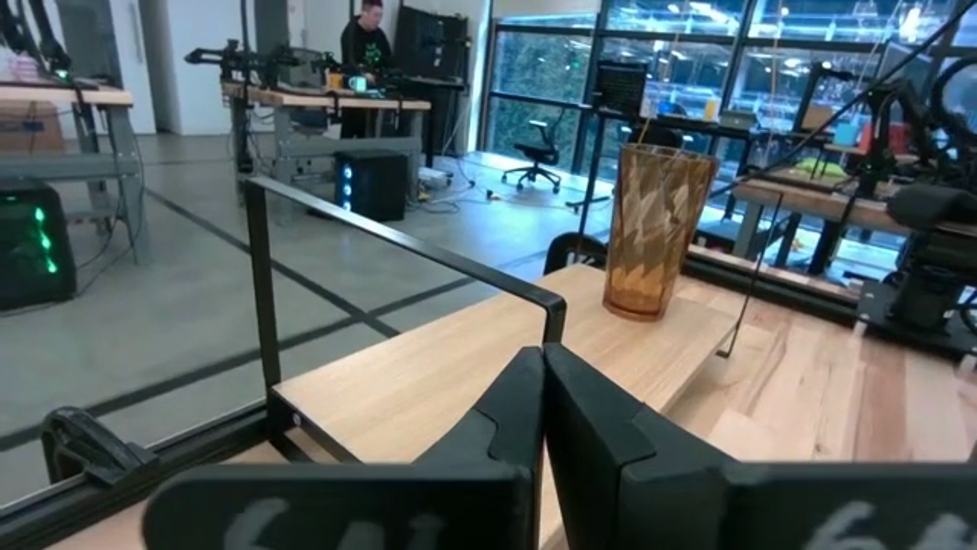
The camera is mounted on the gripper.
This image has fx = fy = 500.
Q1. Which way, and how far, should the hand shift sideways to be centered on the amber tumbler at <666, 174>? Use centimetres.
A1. right by 13.8 centimetres

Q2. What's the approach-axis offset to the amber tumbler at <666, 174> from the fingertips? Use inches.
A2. 13.2 inches

